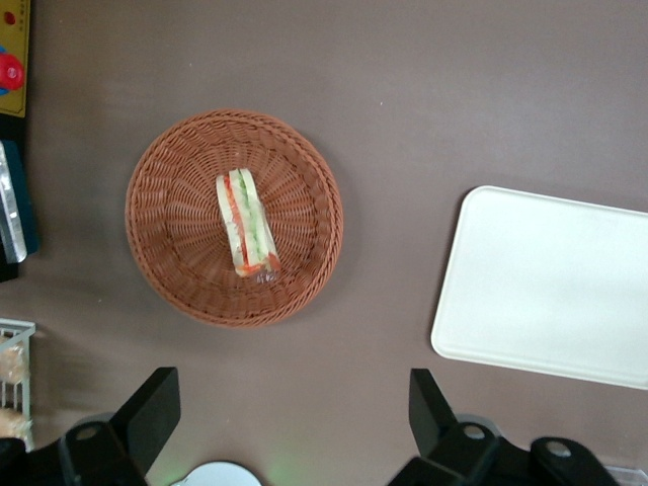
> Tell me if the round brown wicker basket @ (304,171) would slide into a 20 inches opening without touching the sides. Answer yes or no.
yes
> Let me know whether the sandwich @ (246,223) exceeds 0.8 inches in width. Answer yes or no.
yes
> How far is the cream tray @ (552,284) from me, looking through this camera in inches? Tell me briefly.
The distance from the camera to the cream tray @ (552,284) is 23 inches.
